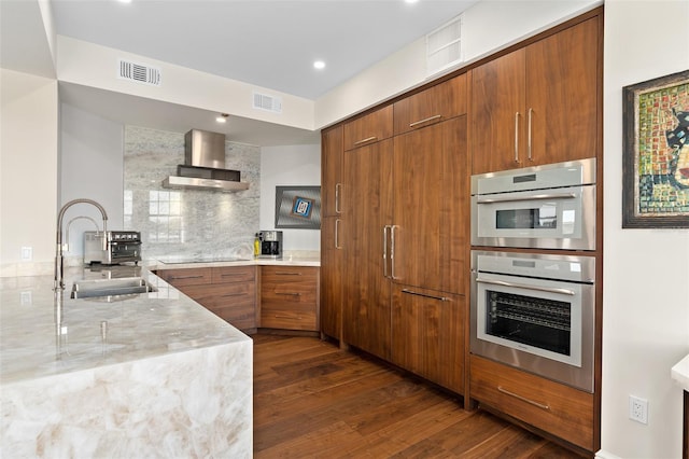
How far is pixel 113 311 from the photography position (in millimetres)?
1448

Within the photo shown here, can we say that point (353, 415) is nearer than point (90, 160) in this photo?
Yes

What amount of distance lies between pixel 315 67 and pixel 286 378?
270 cm

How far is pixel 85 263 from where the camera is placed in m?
3.36

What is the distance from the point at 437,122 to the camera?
2697mm

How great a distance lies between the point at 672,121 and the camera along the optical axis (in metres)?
1.60

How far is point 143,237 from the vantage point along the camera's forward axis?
4074mm

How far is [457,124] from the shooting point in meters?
2.55

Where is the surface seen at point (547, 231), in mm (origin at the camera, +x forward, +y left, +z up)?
(2045, -1141, -9)

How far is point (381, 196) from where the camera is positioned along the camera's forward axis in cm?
319

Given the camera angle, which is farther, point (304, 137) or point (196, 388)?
point (304, 137)

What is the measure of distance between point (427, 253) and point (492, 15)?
1615 mm

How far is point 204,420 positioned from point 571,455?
6.51 feet

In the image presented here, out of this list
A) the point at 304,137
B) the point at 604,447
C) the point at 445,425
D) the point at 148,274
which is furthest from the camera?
the point at 304,137

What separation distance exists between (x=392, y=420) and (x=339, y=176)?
2286 millimetres

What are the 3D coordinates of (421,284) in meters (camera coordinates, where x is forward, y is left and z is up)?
(2.80, -0.59, -0.43)

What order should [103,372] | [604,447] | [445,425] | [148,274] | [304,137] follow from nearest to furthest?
[103,372] → [604,447] → [445,425] → [148,274] → [304,137]

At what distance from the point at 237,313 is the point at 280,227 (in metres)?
1.28

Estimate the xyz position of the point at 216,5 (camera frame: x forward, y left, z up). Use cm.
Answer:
(240, 84, 147)

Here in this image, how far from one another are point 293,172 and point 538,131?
10.9 ft

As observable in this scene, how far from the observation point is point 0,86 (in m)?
2.63

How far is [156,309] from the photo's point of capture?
1.49m

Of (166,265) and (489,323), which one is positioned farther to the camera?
(166,265)
